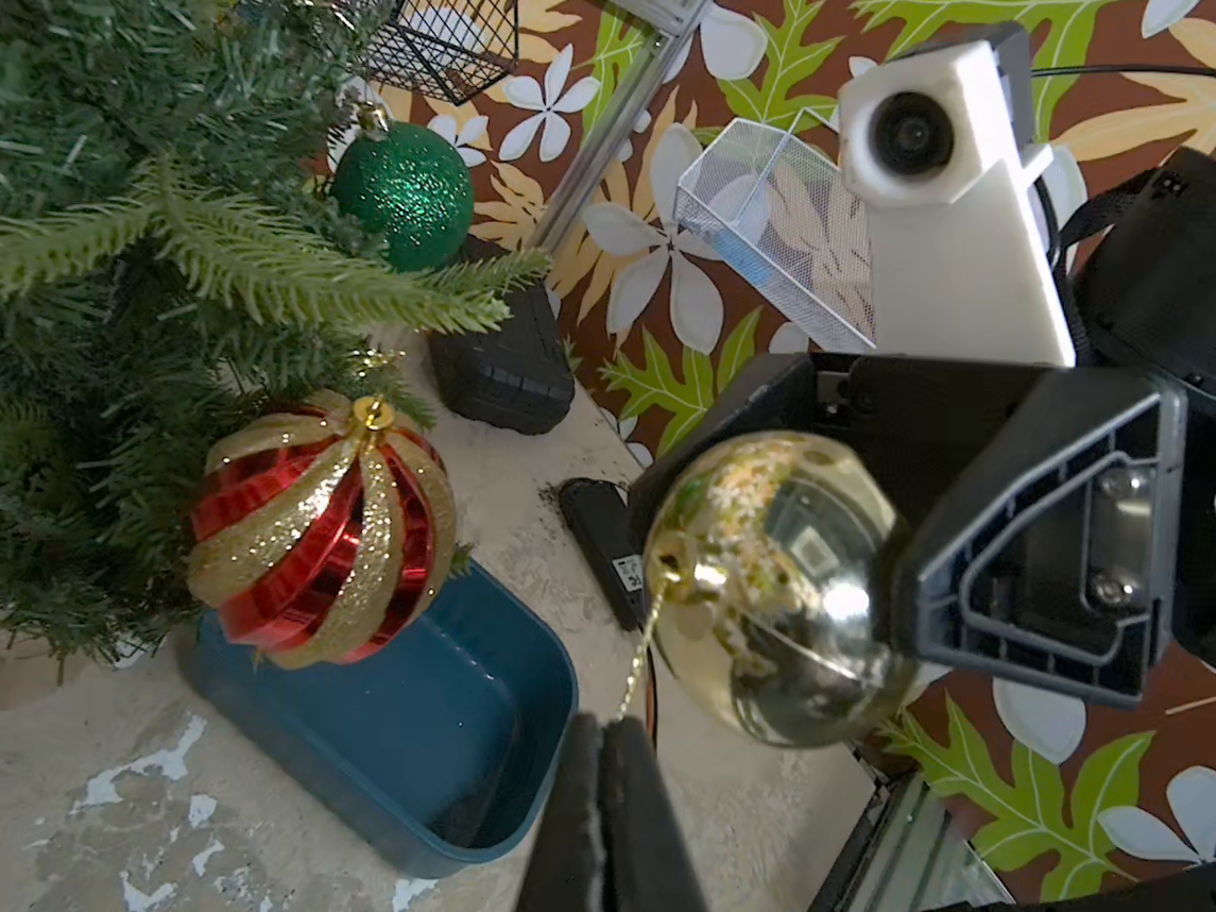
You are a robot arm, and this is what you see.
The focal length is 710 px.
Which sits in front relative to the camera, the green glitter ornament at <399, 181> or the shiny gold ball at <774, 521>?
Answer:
The shiny gold ball
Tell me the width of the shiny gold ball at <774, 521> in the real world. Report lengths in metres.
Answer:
0.039 metres
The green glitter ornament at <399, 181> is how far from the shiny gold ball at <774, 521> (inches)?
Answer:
8.2 inches
